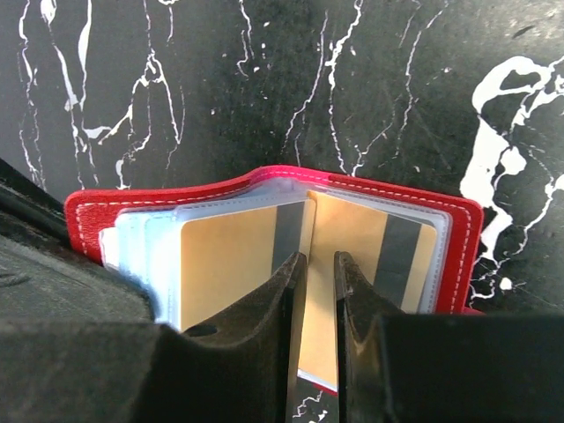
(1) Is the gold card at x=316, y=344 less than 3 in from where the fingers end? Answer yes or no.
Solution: yes
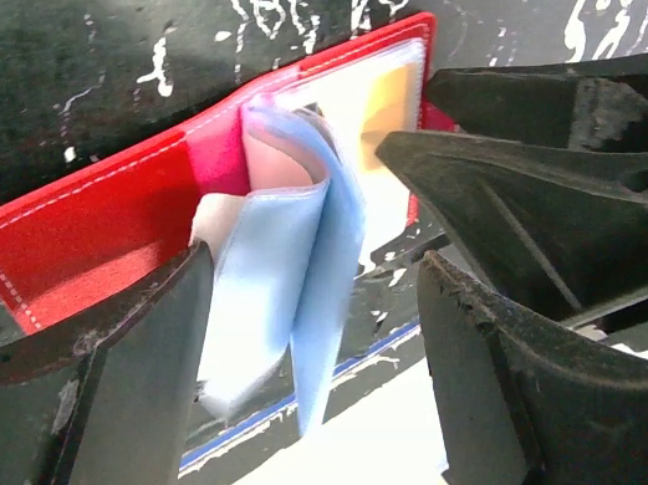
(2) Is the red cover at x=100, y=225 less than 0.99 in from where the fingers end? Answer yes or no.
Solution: no
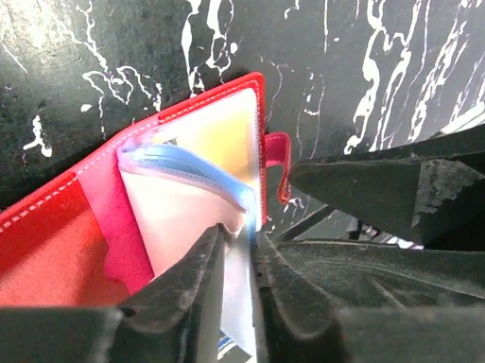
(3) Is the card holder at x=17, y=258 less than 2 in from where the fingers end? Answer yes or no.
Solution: no
